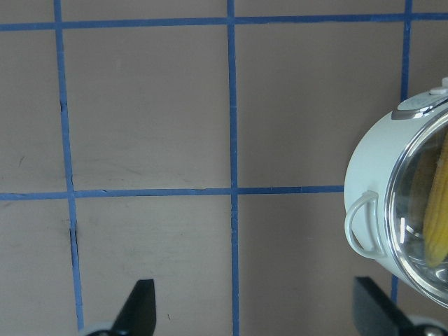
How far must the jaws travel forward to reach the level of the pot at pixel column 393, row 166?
17.8 cm ahead.
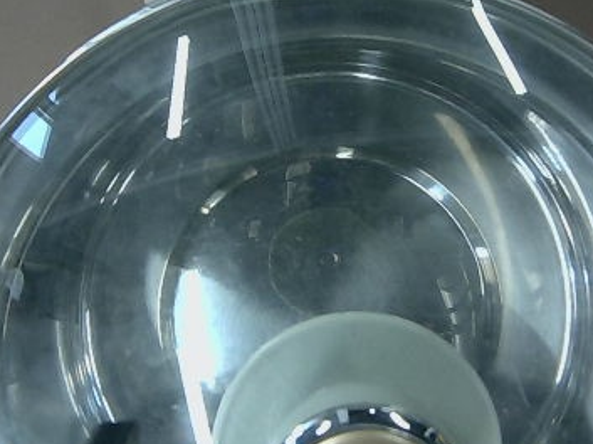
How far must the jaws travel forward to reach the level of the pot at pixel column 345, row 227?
12.3 cm ahead.
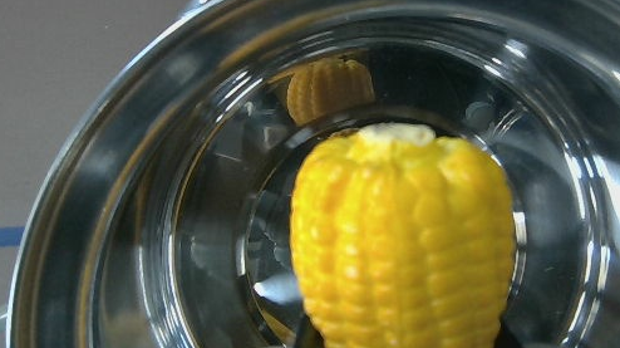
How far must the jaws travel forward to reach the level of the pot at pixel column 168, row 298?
5.4 cm ahead.
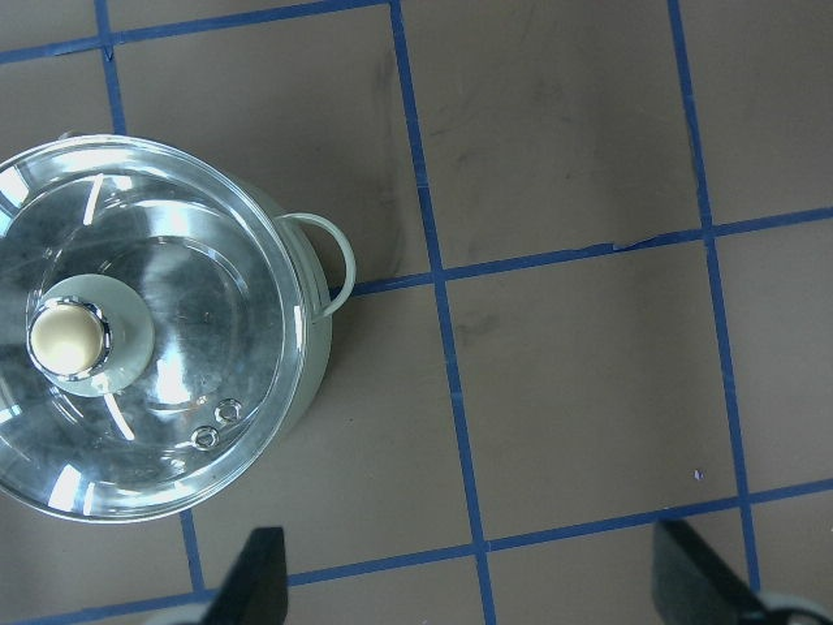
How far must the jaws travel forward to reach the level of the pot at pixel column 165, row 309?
27.5 cm ahead.
